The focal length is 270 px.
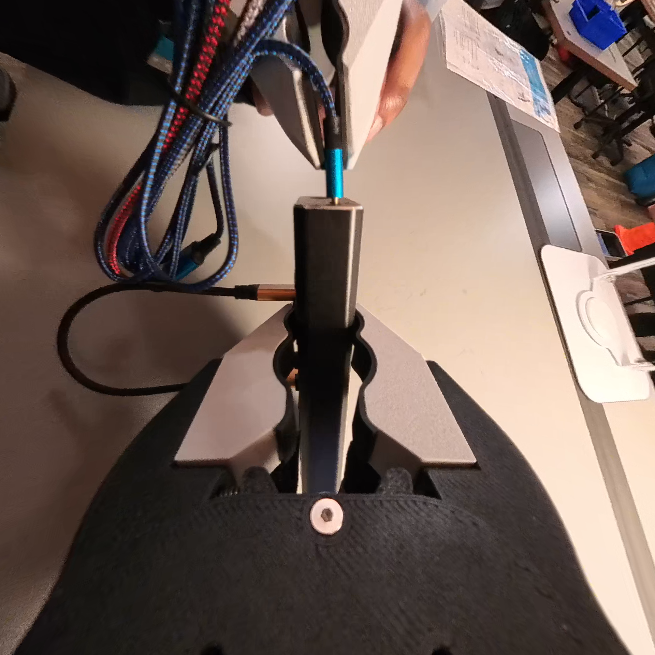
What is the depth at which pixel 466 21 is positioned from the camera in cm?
53.0

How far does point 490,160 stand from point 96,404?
0.559m

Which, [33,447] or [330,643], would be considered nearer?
[330,643]

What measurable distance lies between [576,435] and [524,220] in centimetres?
30.1

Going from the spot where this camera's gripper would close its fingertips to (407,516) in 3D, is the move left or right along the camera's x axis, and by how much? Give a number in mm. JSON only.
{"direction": "right", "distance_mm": 16}

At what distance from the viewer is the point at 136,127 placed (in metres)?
0.231

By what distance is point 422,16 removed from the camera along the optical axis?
0.452 feet

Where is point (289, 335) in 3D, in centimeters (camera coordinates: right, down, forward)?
(-1.5, 0.3, 10.6)

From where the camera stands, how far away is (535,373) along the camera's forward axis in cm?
32.7

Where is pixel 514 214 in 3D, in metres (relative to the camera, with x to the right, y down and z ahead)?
(0.278, -0.168, 0.408)

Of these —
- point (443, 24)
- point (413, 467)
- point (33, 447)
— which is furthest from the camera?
point (443, 24)

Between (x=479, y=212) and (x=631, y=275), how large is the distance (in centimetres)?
333.7

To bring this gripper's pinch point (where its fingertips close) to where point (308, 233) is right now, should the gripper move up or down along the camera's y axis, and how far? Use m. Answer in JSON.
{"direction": "up", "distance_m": 0.021}

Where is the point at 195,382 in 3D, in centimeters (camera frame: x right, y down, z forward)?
(-4.0, 1.7, 8.4)

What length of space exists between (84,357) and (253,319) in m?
0.109

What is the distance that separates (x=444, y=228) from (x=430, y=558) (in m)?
0.360

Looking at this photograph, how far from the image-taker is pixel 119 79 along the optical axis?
0.216 m

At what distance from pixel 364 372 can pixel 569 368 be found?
0.387 metres

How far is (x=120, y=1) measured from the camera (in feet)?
0.610

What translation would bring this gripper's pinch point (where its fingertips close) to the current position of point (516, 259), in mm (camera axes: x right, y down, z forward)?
(260, -79, 223)

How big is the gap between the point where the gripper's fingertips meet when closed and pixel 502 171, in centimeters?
45.2

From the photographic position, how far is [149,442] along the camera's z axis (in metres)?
0.067

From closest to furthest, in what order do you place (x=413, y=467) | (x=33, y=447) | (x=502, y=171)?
(x=413, y=467)
(x=33, y=447)
(x=502, y=171)

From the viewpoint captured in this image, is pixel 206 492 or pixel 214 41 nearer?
pixel 206 492

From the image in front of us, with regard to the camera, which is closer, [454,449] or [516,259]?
[454,449]

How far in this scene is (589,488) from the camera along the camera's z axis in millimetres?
305

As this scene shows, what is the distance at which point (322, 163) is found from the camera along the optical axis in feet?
0.318
